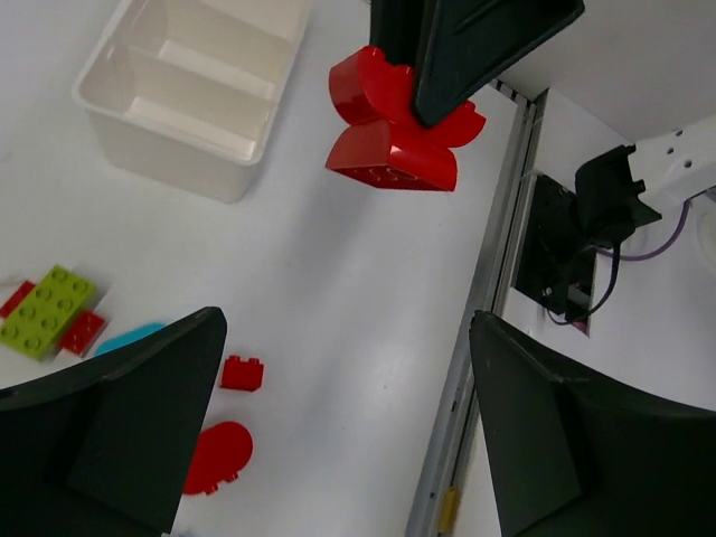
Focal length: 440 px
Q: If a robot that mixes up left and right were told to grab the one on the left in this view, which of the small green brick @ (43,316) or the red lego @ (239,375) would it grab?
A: the red lego
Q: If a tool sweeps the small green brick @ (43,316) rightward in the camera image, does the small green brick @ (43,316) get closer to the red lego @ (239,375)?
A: yes
